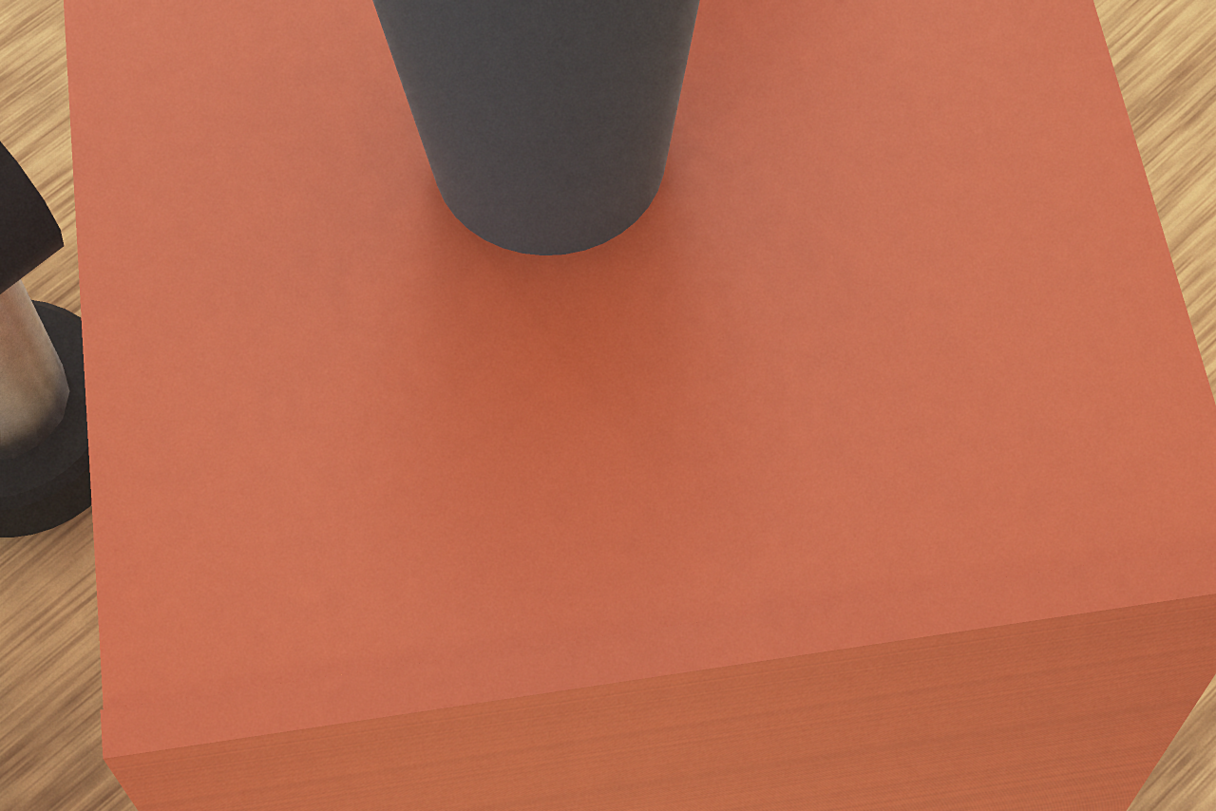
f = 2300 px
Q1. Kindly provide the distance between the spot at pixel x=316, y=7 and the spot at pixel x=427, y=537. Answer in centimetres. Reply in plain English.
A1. Best guess: 13.4 centimetres.

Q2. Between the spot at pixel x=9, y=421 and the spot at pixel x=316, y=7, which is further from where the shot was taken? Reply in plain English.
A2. It's the spot at pixel x=9, y=421.

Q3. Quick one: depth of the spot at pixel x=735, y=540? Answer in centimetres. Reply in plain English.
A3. About 46.0 centimetres.

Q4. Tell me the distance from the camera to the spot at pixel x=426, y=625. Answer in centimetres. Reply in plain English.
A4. About 45.3 centimetres from the camera.

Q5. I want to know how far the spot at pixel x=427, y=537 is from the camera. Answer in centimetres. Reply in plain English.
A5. Close to 46.2 centimetres.

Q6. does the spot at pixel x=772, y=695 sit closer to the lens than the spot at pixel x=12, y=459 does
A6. Yes.

